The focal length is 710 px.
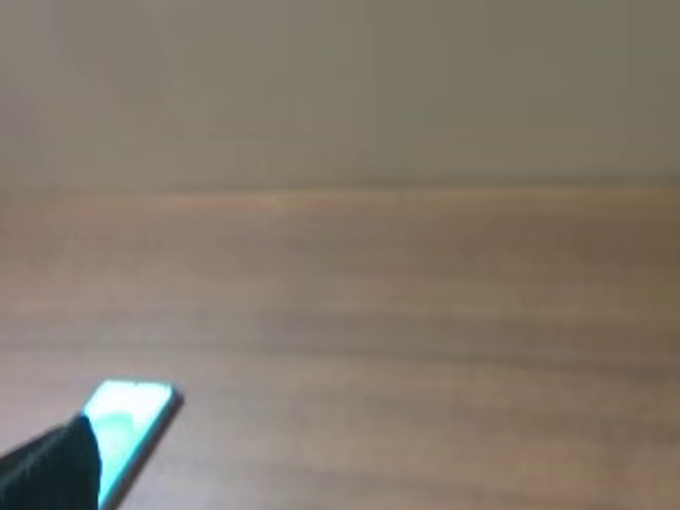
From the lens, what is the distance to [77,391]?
0.594 metres

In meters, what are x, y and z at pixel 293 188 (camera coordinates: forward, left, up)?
(0.766, 0.047, 0.072)

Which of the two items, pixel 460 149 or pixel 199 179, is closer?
pixel 460 149

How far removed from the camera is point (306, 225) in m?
0.704

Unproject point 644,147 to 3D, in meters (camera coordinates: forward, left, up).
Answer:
(0.600, -0.273, 0.096)

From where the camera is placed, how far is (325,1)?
618 millimetres

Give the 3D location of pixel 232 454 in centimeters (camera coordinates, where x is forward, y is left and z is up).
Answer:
(49.8, 7.0, -13.2)

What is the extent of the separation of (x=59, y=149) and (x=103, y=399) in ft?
1.274

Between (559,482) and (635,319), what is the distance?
5.71 inches

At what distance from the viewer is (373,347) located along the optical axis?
54.1 centimetres

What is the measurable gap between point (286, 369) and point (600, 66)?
0.357m

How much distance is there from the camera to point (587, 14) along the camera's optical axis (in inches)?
21.45

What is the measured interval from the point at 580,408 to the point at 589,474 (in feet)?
0.159

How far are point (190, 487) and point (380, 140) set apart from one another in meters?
0.360

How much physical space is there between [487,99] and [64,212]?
20.00 inches

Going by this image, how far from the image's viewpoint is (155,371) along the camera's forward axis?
587 millimetres

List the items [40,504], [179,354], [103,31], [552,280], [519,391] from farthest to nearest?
[103,31] > [179,354] > [552,280] > [519,391] > [40,504]

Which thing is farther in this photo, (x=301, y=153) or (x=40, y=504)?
(x=301, y=153)

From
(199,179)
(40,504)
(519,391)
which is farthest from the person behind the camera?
(199,179)

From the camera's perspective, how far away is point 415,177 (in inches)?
27.84

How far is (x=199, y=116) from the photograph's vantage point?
2.455ft

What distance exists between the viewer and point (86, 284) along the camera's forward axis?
71.6cm
